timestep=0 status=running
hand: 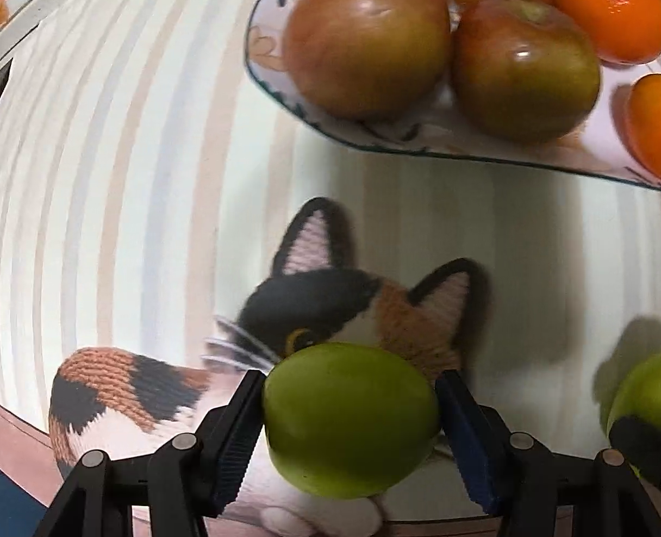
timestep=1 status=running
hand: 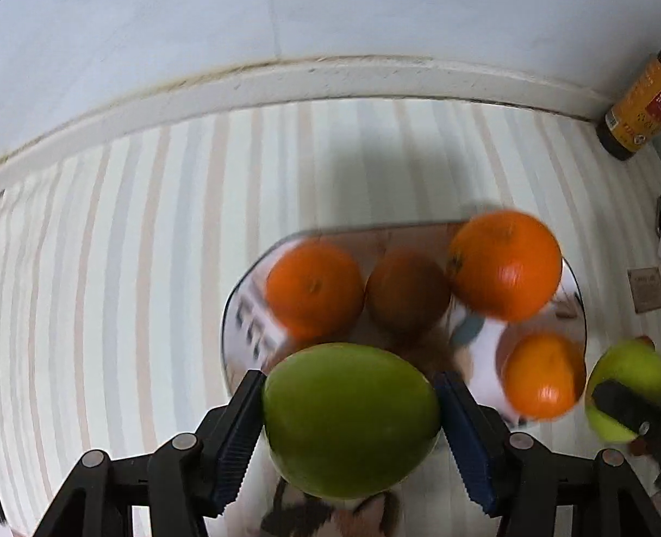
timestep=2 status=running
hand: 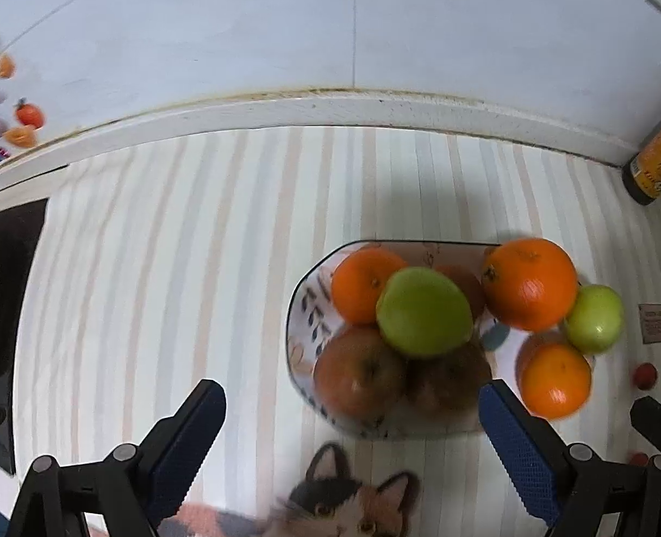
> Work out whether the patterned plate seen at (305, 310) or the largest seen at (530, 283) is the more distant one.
patterned plate
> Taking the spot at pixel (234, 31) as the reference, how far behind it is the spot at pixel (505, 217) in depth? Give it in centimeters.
6.1
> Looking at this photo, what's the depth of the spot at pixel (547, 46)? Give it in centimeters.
21.9
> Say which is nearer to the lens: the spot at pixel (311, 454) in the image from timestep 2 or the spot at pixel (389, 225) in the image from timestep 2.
spot at pixel (311, 454) in the image from timestep 2
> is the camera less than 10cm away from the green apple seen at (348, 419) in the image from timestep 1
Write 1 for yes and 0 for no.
1
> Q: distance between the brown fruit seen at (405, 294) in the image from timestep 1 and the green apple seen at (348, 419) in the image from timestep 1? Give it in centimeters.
11.4
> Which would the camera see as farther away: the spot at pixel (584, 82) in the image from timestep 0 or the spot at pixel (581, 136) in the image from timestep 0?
spot at pixel (581, 136) in the image from timestep 0
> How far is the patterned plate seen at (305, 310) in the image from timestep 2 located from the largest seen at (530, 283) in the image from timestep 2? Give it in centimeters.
17.2
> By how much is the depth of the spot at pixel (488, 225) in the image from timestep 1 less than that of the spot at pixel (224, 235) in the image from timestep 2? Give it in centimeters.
12.8
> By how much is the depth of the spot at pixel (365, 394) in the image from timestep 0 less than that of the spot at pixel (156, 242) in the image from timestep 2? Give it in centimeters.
23.0
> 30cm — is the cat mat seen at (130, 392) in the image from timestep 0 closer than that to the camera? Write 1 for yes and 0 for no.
1
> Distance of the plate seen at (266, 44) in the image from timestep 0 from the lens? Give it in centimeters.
12.9
